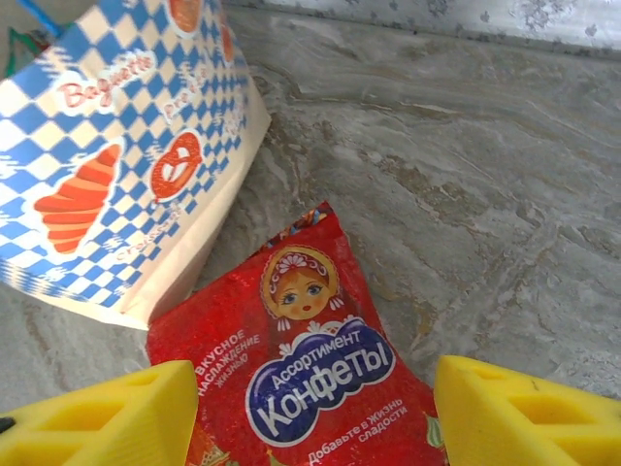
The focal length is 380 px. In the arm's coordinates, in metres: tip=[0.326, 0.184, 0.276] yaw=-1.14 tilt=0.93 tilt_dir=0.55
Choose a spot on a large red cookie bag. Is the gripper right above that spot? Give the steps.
Large red cookie bag: at (305, 383)
Where the gripper would land: (360, 409)
Error right in the picture ≈ -0.040 m
Error up in the picture ≈ 0.018 m
Picture right, in the arm's axes = (cos(yaw), sin(yaw)) = (cos(-1.14), sin(-1.14)) = (0.418, -0.909)
Picture up, in the arm's axes = (-sin(yaw), cos(yaw)) = (0.909, 0.418)
Move = error right × picture right + error up × picture up = -0.040 × (0.418, -0.909) + 0.018 × (0.909, 0.418) = (0.000, 0.044) m
Target = tip + move = (0.326, 0.184) + (0.000, 0.044) = (0.326, 0.228) m
Distance to move = √(0.000² + 0.044²) = 0.044 m
Lined up (within 0.02 m)? 0.044 ≥ 0.02, so no
